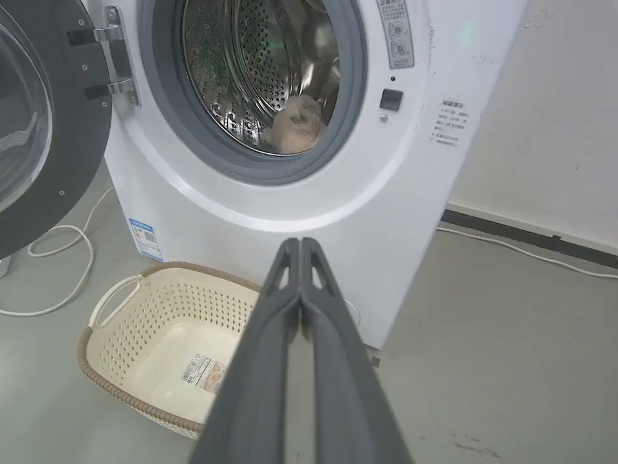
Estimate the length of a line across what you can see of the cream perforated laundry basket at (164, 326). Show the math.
Actual size ≈ 25.0 cm
Edges: (130, 406), (191, 265)
Size in pixels = √((191 − 130)² + (406 − 265)²) = 154 px
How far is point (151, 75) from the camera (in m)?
0.484
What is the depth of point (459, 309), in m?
0.735
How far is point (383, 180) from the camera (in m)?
0.409
